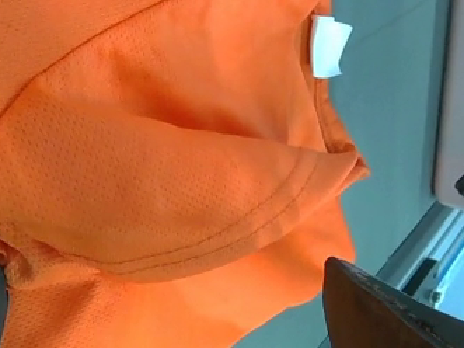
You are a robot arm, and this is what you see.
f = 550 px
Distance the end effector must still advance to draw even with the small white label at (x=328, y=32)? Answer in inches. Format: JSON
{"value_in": 5.4}
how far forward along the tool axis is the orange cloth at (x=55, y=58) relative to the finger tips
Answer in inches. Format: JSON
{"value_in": 1.4}
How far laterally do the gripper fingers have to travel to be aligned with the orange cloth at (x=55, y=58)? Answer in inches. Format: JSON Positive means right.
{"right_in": -1.1}
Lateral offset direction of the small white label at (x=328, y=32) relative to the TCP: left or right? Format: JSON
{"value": "right"}
